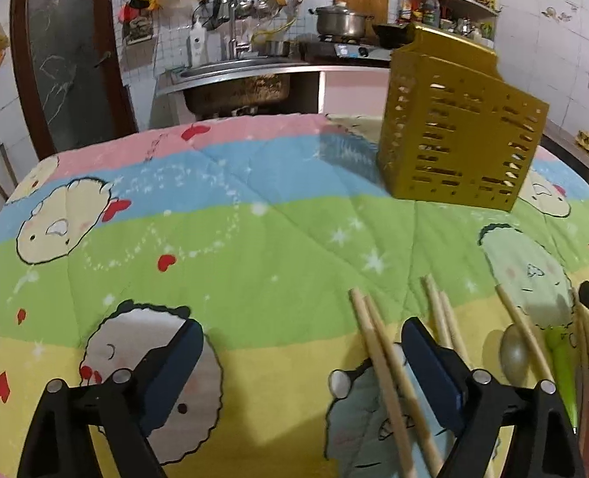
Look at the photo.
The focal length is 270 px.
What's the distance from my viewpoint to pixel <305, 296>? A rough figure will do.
15 centimetres.
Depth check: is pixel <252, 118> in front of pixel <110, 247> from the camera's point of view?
Nope.
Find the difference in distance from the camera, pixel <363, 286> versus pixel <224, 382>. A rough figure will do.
4 centimetres.
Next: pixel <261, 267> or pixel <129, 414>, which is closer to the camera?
Pixel <129, 414>.
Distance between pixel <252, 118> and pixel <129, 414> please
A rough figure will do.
36 centimetres.
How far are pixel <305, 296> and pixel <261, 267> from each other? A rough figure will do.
3 centimetres.
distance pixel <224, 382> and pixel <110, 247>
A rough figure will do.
14 centimetres.
